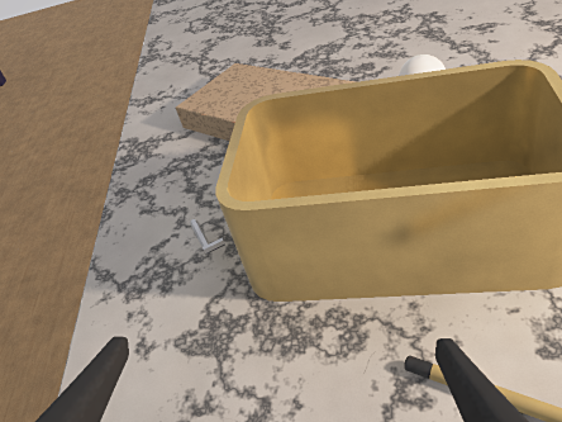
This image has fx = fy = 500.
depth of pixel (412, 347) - 269 millimetres
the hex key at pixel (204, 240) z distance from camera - 357 millimetres
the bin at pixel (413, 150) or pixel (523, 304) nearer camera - Pixel (523, 304)
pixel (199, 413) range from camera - 267 millimetres
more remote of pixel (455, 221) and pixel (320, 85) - Pixel (320, 85)
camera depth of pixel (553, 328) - 260 millimetres
